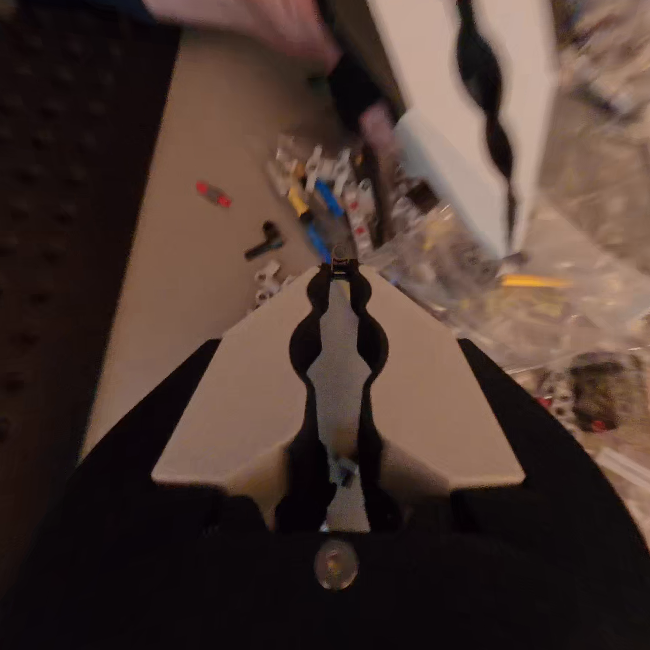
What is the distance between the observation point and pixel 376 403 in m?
0.078

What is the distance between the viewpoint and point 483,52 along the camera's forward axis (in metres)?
0.127

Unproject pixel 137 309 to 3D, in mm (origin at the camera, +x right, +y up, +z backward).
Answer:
(-103, 9, -214)

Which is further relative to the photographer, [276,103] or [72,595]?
[276,103]

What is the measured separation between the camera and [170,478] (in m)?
0.066

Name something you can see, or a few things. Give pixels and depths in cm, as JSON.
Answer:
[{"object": "dark studded mat", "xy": [12, 242], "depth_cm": 20.1}]

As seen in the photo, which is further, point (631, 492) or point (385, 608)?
point (631, 492)

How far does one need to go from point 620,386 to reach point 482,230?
12.1 cm

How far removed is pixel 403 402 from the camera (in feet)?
0.256

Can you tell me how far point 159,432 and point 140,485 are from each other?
10 millimetres

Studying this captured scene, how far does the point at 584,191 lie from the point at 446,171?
16.0 cm

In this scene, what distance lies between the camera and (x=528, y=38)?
4.85 inches

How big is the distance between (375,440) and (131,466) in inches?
1.69

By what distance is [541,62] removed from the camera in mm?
125

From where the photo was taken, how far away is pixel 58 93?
0.220m

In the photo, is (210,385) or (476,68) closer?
(210,385)

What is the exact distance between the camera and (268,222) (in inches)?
8.61

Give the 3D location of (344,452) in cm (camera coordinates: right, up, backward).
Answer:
(1.1, -6.5, -19.8)
